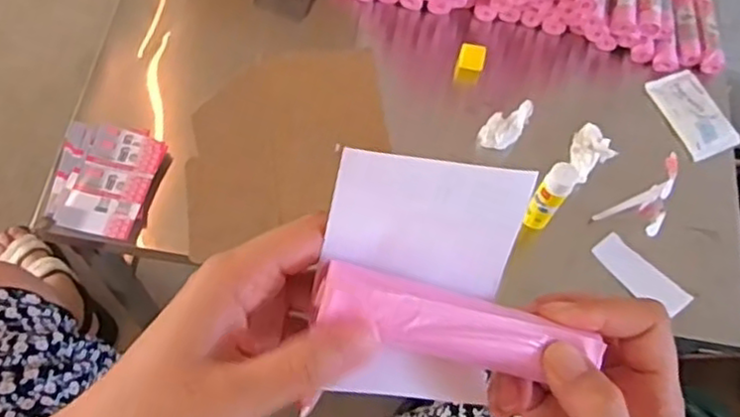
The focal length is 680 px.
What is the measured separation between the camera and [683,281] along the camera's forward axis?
31.39 inches

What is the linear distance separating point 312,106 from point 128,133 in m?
0.215

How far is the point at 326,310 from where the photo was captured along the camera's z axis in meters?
0.256

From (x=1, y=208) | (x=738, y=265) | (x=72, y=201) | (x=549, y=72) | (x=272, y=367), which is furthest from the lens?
(x=1, y=208)

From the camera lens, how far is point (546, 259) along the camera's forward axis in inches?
31.70

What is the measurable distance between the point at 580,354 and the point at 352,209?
0.358 ft

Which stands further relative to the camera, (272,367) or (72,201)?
(72,201)

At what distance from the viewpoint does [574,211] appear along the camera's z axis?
822 mm

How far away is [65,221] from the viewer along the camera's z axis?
2.388ft

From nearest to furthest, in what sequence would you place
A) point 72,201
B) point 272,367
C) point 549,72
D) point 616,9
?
point 272,367
point 72,201
point 616,9
point 549,72

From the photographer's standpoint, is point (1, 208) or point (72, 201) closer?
point (72, 201)

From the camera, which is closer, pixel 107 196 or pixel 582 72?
pixel 107 196

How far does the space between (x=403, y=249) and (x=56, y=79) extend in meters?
1.318

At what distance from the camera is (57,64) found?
1.397 metres

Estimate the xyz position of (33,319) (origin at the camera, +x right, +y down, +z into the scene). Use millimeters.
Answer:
(-316, 104, 637)

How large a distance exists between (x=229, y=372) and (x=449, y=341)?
0.086 metres

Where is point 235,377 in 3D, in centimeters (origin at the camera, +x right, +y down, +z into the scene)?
(-4.8, 6.1, 24.4)

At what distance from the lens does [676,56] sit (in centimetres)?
91.4

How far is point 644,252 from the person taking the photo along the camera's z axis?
0.796 meters

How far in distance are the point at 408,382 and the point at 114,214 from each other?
54.5 cm

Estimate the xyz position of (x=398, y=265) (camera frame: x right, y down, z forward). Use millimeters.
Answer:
(12, 23, 278)

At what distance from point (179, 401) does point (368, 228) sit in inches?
3.73

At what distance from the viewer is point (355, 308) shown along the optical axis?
257mm
